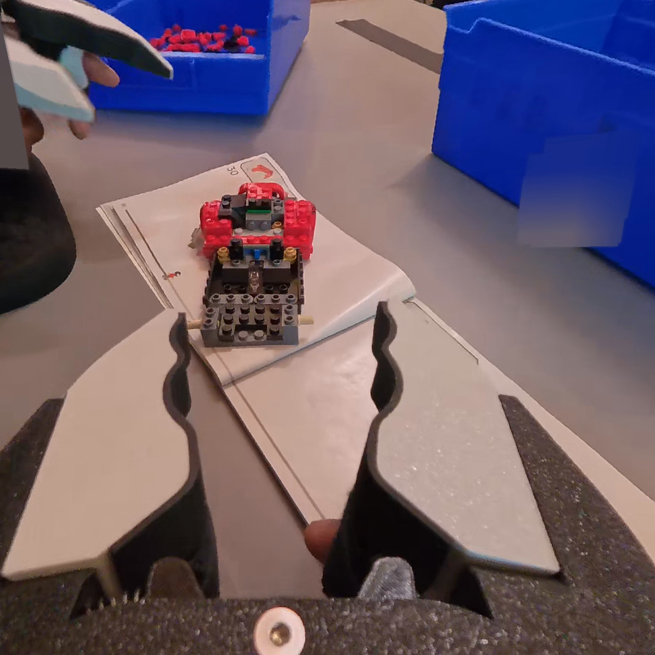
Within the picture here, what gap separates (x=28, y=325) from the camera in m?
0.218

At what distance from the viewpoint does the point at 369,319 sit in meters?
0.244

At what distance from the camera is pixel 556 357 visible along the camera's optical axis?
0.241m

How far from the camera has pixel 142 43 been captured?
0.752ft

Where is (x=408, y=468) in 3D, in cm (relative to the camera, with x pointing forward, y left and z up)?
(7.5, -1.3, -2.5)

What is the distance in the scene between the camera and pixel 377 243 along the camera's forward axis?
0.296m

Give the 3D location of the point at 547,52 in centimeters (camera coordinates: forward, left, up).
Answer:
(27.1, -12.7, 16.1)

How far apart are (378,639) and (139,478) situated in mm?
44

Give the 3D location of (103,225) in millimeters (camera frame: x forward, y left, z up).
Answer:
(282, 156, 69)

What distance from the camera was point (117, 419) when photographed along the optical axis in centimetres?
8.0

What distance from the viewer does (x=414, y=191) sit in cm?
34.4

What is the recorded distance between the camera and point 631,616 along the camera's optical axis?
5.8 centimetres

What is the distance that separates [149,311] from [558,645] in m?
0.227

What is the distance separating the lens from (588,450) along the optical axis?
0.670 feet

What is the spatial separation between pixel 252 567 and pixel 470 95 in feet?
1.113
